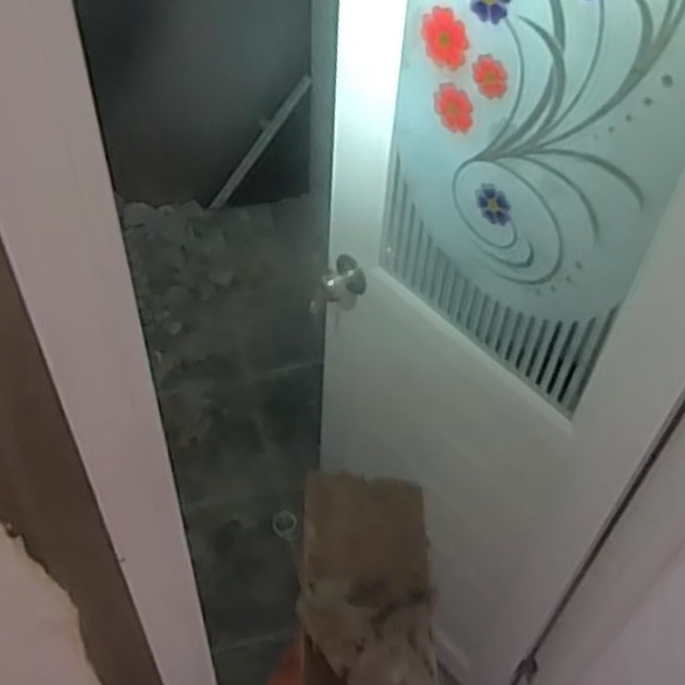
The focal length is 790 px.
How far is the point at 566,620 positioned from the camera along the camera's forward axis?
4.445ft

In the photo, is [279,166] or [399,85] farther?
[279,166]

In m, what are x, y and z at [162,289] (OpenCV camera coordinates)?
(-0.579, -0.169, 2.587)

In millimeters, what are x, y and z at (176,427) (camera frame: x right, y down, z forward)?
(-468, 242, 2257)

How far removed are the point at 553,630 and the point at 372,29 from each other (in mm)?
1057

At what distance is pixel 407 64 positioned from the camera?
99.3cm

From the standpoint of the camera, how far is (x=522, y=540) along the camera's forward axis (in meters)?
1.381

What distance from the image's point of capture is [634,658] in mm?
1214

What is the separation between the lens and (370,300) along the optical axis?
1.305 meters

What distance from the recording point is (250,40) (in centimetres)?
251.0

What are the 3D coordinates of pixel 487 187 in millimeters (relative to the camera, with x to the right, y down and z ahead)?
(180, -193, 980)

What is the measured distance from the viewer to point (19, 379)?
470 mm

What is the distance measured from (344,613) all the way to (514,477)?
0.933 metres

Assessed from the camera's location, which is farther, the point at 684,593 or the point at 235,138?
the point at 235,138

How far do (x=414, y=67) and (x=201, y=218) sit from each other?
1.848m

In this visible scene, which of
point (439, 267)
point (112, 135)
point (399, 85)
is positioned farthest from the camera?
point (112, 135)

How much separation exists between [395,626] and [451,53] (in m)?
0.700

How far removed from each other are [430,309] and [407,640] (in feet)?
2.583

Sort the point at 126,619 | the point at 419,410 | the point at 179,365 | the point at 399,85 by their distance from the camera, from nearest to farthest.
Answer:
the point at 126,619 → the point at 399,85 → the point at 419,410 → the point at 179,365

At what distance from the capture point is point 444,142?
1.004 meters

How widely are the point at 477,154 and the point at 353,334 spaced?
50.0cm

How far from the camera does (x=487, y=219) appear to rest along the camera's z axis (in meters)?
1.005

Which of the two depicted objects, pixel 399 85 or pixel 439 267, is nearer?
pixel 399 85
